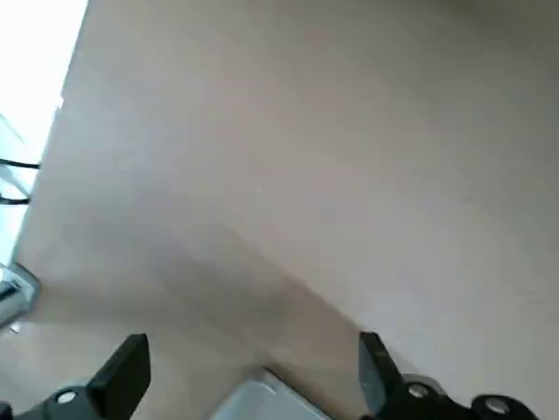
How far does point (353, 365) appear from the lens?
30.5cm

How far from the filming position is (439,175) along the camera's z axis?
241 millimetres

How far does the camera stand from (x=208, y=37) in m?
0.256

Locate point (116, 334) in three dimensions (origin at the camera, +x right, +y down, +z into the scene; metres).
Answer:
(-0.171, 0.130, 0.376)

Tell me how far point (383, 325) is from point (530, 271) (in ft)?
0.358

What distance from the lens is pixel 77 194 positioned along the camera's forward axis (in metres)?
0.334

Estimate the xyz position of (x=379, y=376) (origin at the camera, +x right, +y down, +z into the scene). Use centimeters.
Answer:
(3.0, 5.0, 10.8)

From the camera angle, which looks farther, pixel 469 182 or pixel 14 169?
pixel 14 169

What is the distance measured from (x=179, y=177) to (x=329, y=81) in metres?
0.141

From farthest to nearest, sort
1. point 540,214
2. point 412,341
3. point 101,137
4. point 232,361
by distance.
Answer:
point 232,361, point 101,137, point 412,341, point 540,214

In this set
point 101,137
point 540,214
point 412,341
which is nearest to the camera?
point 540,214

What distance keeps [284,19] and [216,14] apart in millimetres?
49

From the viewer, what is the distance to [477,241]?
248mm

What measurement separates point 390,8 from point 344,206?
13.0cm

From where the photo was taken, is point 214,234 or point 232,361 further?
point 232,361

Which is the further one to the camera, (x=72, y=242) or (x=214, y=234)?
(x=72, y=242)

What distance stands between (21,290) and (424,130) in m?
0.425

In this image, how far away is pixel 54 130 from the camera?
1.046 feet

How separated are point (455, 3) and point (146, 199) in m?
0.267

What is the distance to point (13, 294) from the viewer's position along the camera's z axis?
1.227 ft

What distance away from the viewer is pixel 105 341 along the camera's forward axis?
0.385 meters

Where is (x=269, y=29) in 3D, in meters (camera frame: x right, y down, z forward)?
(-0.007, -0.122, 0.243)

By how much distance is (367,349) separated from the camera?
4.86 inches
